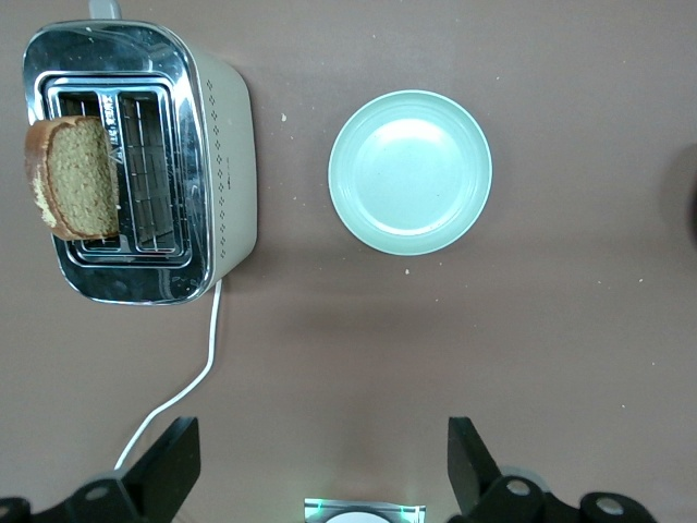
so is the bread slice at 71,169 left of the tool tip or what Yes.
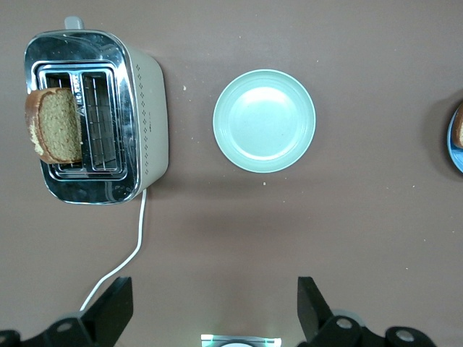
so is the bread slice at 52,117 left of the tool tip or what Yes.
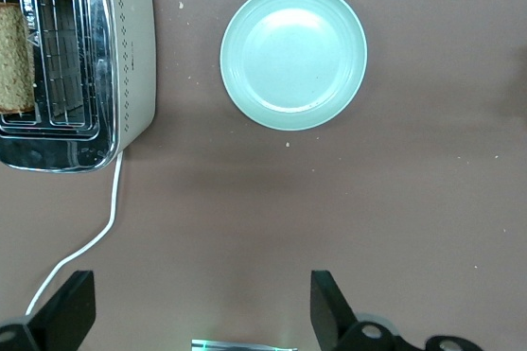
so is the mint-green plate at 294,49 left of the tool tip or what No.
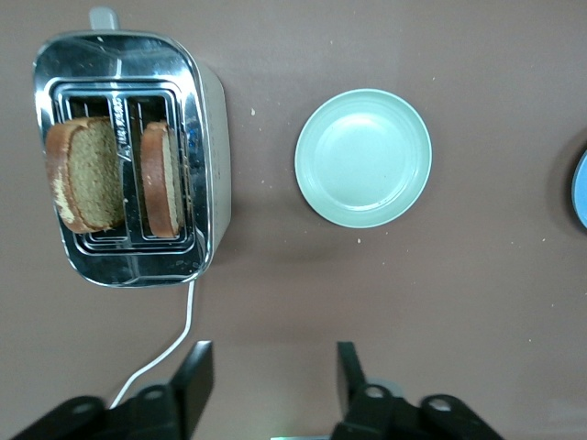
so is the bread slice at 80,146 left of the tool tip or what Yes.
